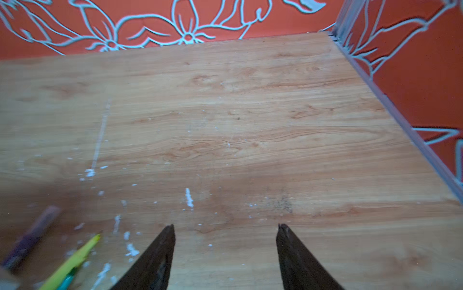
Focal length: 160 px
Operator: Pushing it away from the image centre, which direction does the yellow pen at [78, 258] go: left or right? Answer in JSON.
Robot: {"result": "left"}
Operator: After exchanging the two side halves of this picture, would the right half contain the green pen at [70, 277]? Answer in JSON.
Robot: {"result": "yes"}
